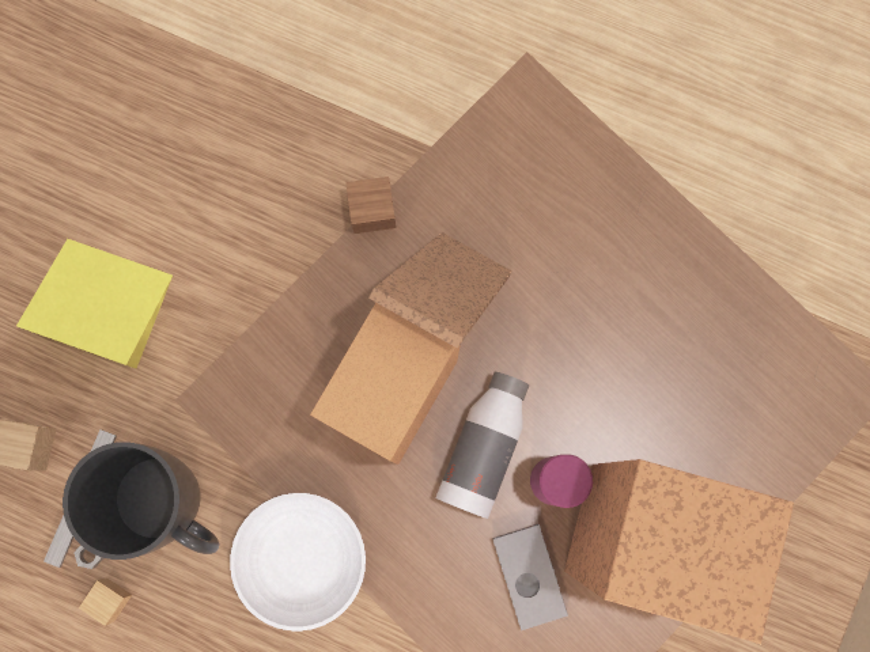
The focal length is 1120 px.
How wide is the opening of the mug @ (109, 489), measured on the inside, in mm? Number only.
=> 76
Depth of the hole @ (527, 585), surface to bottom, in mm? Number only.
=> 8
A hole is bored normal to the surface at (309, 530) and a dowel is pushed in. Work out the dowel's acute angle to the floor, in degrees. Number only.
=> 87
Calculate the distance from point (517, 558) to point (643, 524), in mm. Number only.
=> 216
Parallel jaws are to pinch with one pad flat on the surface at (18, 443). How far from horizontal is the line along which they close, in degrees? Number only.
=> 90
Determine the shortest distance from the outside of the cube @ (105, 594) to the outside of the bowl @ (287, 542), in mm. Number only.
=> 84
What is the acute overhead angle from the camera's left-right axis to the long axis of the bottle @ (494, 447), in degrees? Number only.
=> 68
